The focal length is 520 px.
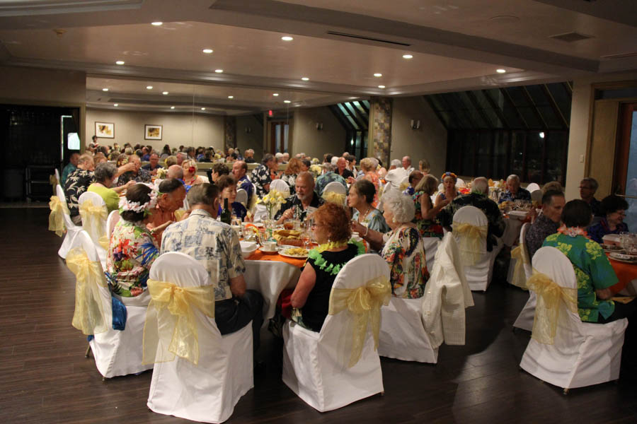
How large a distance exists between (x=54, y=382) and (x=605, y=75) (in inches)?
379

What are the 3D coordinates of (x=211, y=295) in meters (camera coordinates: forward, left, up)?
(2.82, 0.58, -0.45)

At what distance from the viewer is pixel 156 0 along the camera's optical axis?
195 inches

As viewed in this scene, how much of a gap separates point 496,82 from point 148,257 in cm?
971

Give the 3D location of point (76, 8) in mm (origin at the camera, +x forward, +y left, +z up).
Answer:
(5441, 2527, 2128)

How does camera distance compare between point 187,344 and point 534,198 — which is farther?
point 534,198

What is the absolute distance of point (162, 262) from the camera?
2.78m

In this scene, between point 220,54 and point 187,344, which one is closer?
point 187,344

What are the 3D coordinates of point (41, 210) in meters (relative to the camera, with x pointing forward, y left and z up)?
(10.85, 5.76, 0.04)

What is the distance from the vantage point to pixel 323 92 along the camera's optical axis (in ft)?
45.5

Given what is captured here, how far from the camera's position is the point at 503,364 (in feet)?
12.7

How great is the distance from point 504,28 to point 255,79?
6.94 meters

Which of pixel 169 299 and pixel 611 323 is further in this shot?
pixel 611 323

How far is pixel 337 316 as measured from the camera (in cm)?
300

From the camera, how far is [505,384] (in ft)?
11.6

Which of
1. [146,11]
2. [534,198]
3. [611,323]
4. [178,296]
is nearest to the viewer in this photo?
[178,296]

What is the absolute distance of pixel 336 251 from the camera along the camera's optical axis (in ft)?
10.1

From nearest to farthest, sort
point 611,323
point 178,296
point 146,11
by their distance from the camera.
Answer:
point 178,296
point 611,323
point 146,11

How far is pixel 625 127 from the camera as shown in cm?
927

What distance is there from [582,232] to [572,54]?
20.0ft

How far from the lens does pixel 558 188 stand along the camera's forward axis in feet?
20.6

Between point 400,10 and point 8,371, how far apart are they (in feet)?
16.9

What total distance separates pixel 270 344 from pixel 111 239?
1496 millimetres
